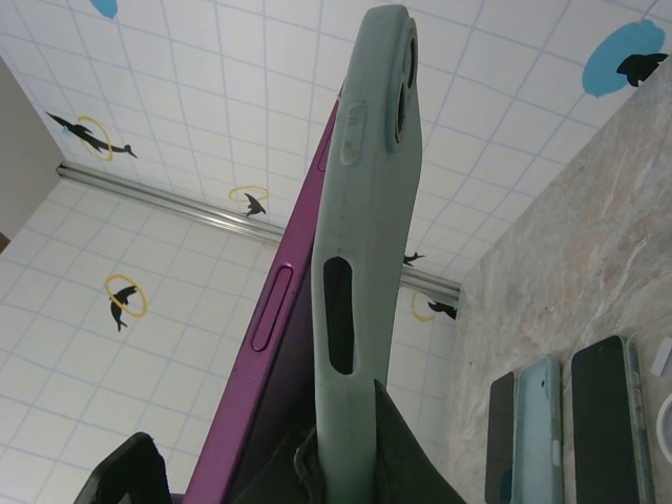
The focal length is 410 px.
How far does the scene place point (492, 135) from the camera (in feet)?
1.881

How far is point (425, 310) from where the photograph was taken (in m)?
0.920

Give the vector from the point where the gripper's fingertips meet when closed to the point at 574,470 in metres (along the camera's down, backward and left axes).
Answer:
(0.156, -0.261, -0.204)

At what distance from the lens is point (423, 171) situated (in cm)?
67.1

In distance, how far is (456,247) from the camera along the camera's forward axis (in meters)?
0.816

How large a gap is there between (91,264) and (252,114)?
491 millimetres

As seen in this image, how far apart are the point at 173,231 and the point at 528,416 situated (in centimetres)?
78.2

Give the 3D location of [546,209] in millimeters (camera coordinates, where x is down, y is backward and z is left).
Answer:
(-61, -577, -291)

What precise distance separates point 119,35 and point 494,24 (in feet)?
1.722

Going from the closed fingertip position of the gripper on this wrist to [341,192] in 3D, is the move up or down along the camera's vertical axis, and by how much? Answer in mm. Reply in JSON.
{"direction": "up", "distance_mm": 47}

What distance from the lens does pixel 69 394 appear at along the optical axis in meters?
0.739

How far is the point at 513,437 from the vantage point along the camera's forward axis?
0.458m

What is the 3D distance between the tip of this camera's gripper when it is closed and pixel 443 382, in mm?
813

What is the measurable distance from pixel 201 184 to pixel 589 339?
75.6 cm

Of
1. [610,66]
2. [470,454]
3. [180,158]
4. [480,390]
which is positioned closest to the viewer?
[610,66]

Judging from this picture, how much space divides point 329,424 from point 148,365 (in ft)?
2.707

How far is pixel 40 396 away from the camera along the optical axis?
73.0 cm

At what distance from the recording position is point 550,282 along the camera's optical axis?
503mm

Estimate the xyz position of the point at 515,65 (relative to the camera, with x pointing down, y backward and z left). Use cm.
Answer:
(-22.1, -48.2, -20.7)

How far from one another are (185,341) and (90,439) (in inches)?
8.77

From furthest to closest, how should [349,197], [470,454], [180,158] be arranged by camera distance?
[180,158] → [470,454] → [349,197]

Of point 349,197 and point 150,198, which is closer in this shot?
point 349,197

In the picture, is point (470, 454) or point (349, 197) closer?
point (349, 197)

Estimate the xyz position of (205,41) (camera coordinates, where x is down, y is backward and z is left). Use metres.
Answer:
(-0.297, -0.572, 0.189)

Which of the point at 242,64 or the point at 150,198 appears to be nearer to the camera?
the point at 242,64

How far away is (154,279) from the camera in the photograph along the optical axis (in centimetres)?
86.3

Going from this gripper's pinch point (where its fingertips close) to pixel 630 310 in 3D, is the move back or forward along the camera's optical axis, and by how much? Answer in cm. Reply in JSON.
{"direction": "forward", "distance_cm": 25.6}
